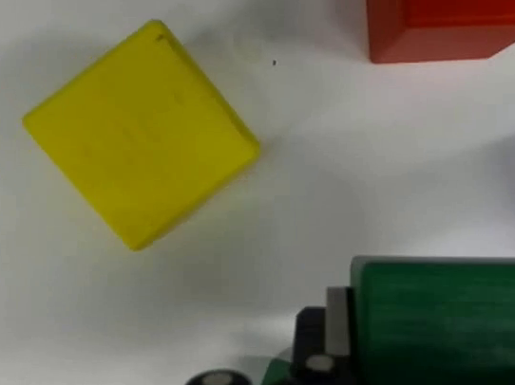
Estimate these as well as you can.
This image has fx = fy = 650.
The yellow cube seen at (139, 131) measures 5 centimetres across.
